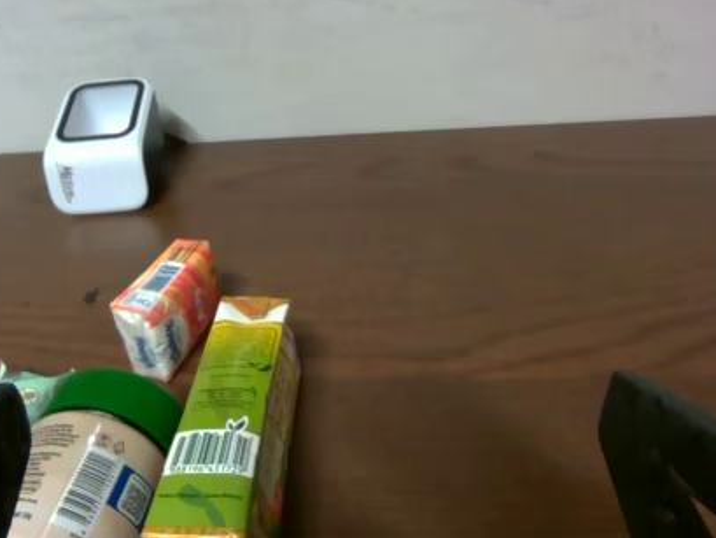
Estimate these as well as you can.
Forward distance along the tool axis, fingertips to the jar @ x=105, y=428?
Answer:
9.7 centimeters
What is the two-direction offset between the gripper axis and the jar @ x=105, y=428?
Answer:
left: 7.9 centimeters, down: 9.6 centimeters
